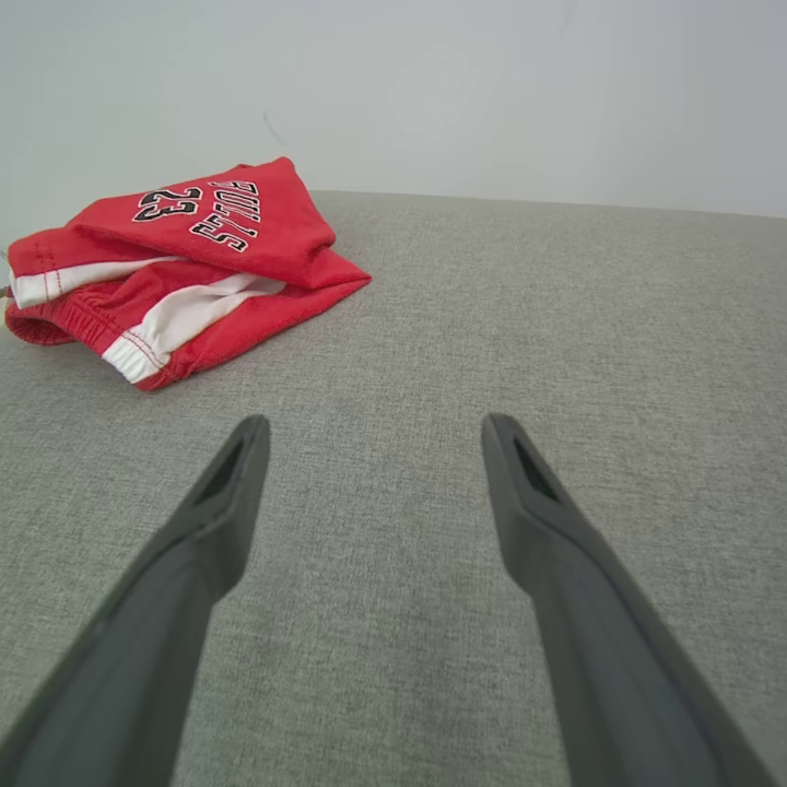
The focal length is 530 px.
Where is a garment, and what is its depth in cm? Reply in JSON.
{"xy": [192, 266], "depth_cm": 24.1}
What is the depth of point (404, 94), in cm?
52.6
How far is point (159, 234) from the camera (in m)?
0.230
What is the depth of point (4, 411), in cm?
22.9
